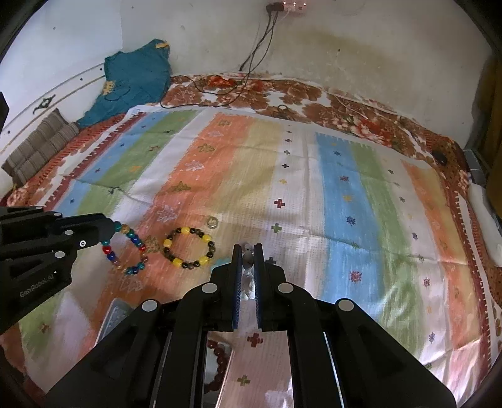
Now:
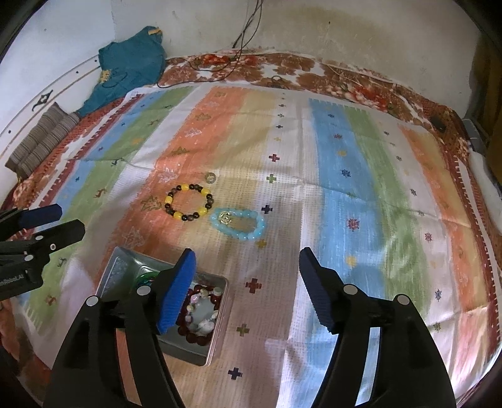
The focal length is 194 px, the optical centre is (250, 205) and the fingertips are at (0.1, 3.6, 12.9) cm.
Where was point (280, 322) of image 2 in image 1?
[281, 376]
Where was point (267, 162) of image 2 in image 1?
[272, 208]
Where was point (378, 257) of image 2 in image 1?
[377, 308]
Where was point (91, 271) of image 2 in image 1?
[86, 308]
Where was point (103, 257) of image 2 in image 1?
[99, 297]
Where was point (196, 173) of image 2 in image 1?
[197, 215]
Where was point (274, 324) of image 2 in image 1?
[275, 377]
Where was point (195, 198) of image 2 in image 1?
[196, 244]
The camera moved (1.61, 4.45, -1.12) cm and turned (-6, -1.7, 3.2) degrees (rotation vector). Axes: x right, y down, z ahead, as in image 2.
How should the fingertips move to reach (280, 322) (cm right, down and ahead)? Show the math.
Match in image 1: (281, 376)
Lens distortion: too large to triangulate
Estimated depth ≈ 17.7 cm
Right of the camera ≈ 3.2 cm
Down from the camera ≈ 12.5 cm
Offset = (right, down, depth) - fingertips = (3.2, 12.5, 17.7) - (0.1, 3.6, 12.9) = (3.1, 8.9, 4.8) cm
Between the fingers? no
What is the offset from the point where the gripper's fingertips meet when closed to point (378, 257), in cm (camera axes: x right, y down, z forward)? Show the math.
Match in image 1: (377, 308)
Lens distortion: too large to triangulate
Estimated depth ≈ 23.3 cm
Right of the camera ≈ 19.0 cm
Down from the camera ≈ 7.7 cm
Offset = (right, down, depth) - fingertips = (19.0, 7.7, 23.3) - (0.1, 3.6, 12.9) = (18.9, 4.1, 10.4) cm
Between the fingers? no
